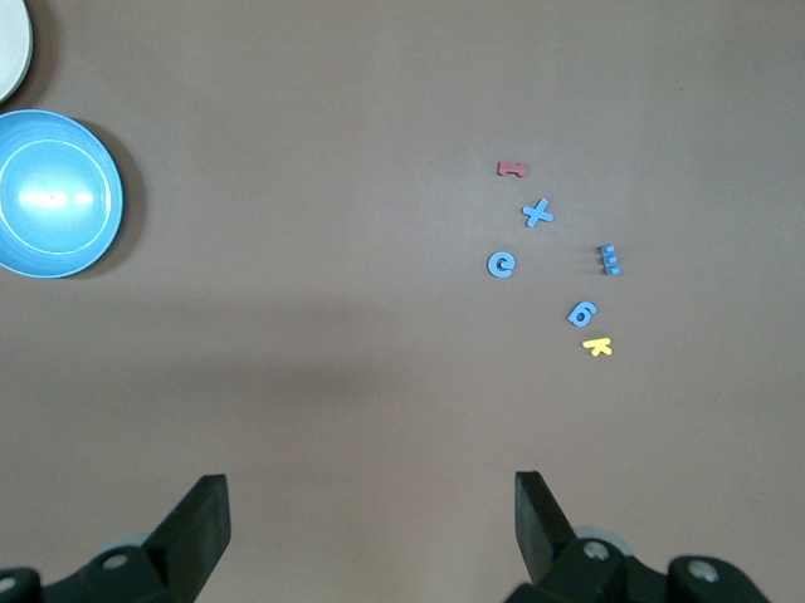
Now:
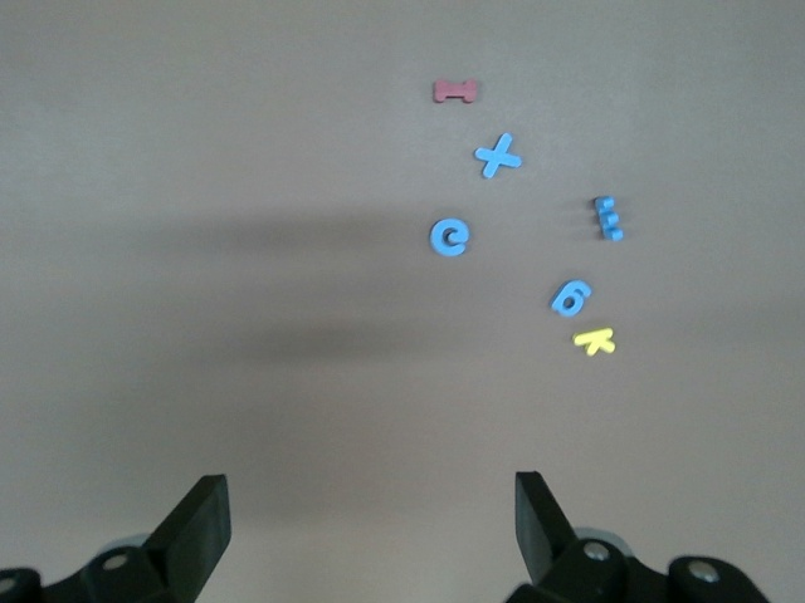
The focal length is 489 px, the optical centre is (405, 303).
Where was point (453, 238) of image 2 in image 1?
[504, 265]
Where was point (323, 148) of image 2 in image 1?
[420, 198]
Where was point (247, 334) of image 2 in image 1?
[349, 324]
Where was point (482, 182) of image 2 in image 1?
[525, 229]
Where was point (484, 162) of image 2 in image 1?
[528, 216]
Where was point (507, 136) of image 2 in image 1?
[544, 200]
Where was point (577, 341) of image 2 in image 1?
[585, 345]
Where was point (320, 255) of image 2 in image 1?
[409, 270]
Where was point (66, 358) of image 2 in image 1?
[211, 332]
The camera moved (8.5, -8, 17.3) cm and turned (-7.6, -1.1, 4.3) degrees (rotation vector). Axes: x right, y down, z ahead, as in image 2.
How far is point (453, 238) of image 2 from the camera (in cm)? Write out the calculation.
Match in image 1: (504, 265)
Lens distortion: small
With the camera's turn undone = (504, 265) rotated by (7.6, 1.1, -4.3) degrees = (510, 190)
Parallax in x = 510 - 453 = 57 px
Pixels from centre = 510 - 405 = 105 px
Depth = (focal length * move right - pixels from centre * move ahead) / parallax = (489 * 8.5 - 105 * 17.3) / 57 = (4156.5 - 1816.5) / 57 = 2340 / 57 = 41.1 cm
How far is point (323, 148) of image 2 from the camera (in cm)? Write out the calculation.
Match in image 1: (420, 198)
Lens distortion: small
With the camera's turn undone = (420, 198) rotated by (7.6, 1.1, -4.3) degrees = (419, 126)
Parallax in x = 419 - 323 = 96 px
Pixels from centre = 419 - 405 = 14 px
Depth = (focal length * move right - pixels from centre * move ahead) / parallax = (489 * 8.5 - 14 * 17.3) / 96 = (4156.5 - 242.2) / 96 = 3914.3 / 96 = 40.8 cm
